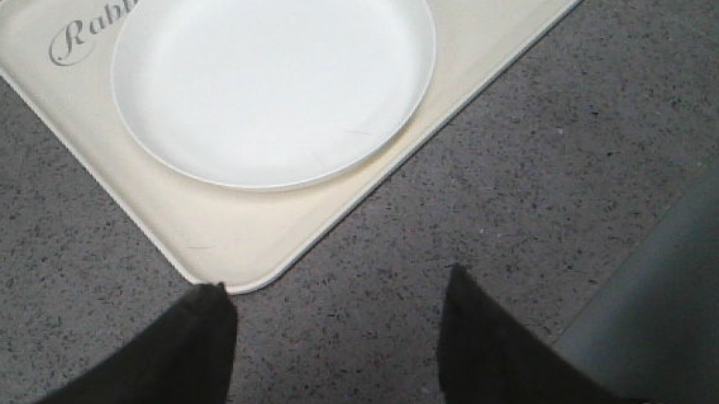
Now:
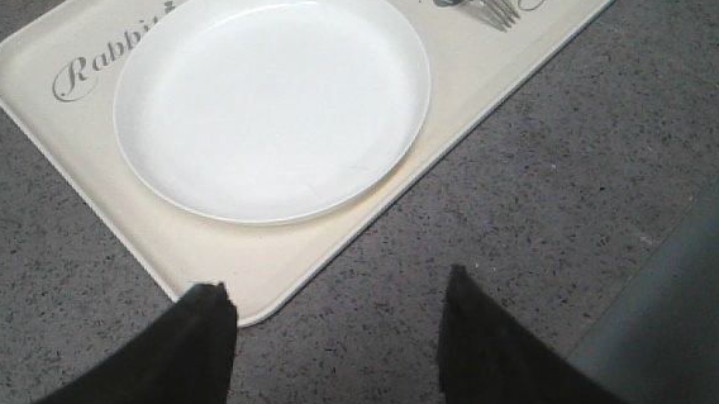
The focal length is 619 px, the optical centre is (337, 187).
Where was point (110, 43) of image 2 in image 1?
[107, 6]
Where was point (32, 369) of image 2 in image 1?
[33, 334]
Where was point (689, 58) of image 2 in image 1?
[701, 21]
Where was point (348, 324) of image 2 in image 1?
[351, 290]
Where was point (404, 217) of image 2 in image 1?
[407, 183]
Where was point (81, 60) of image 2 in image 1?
[78, 23]
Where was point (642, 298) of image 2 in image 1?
[648, 264]
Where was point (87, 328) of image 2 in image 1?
[88, 294]
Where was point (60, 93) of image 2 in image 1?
[56, 57]
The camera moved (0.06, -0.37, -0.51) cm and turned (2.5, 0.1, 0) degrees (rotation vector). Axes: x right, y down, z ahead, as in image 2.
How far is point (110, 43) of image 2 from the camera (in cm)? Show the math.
Match in image 1: (107, 6)
Lens distortion: small
Without the rotation = (107, 6) rotated by (-2.5, -0.1, 0) degrees = (108, 35)
Shift in y = 35 − 43 = -8 px, too small to triangulate
Depth ≈ 41.7 cm
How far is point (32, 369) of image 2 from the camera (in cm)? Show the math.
Match in image 1: (33, 334)
Lens distortion: small
Without the rotation = (33, 334) rotated by (-2.5, -0.1, 0) degrees = (28, 363)
Shift in y = 363 − 369 = -6 px, too small to triangulate
Depth ≈ 30.6 cm
